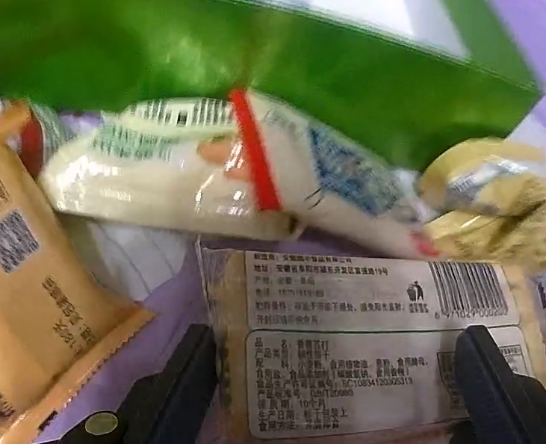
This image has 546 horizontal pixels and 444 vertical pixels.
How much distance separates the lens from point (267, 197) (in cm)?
14.1

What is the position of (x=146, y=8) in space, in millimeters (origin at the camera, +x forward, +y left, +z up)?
(153, 49, 77)

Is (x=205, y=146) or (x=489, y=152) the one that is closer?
(x=205, y=146)

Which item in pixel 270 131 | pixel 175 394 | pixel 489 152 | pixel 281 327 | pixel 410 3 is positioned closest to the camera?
pixel 175 394

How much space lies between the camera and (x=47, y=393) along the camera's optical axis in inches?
4.98

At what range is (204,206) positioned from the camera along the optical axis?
15.8cm

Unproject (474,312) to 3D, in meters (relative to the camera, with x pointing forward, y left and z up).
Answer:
(0.128, -0.060, -0.028)

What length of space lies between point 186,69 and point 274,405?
0.14 m

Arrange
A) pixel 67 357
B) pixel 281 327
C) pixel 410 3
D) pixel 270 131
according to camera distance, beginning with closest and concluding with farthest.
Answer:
pixel 281 327 < pixel 67 357 < pixel 270 131 < pixel 410 3

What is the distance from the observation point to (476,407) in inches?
3.50

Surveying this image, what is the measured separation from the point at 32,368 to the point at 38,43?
0.410 ft

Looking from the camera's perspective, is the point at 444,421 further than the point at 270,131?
No

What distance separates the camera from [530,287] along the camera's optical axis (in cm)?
13.6

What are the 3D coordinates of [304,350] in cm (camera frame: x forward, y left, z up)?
(11.0, -0.7, -3.2)

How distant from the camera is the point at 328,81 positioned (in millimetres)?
184

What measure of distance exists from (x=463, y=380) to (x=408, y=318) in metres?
0.03

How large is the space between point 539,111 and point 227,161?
27.2 centimetres

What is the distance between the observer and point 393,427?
0.10 meters

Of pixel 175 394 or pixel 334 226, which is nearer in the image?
pixel 175 394

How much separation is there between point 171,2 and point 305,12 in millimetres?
49

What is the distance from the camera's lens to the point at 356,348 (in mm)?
113

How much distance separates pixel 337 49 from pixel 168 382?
0.14 meters

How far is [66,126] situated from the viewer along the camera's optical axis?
7.38 inches
